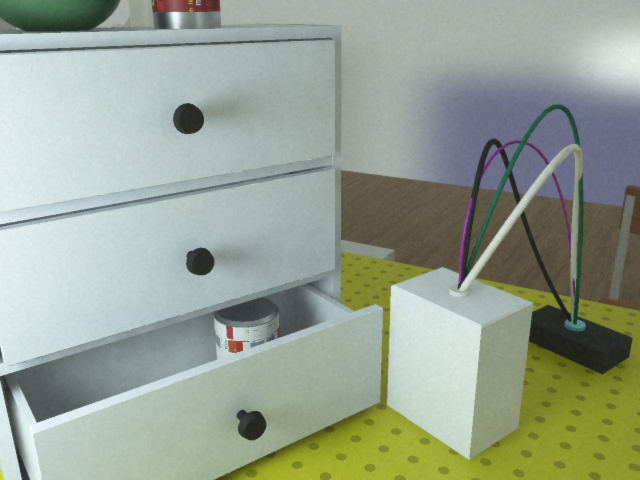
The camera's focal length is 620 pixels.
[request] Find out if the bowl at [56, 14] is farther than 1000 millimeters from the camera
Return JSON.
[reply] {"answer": false}
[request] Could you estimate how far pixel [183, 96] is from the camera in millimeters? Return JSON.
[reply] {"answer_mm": 569}
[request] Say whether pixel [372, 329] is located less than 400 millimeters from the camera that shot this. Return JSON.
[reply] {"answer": false}
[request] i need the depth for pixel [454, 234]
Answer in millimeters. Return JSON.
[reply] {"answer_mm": 4047}
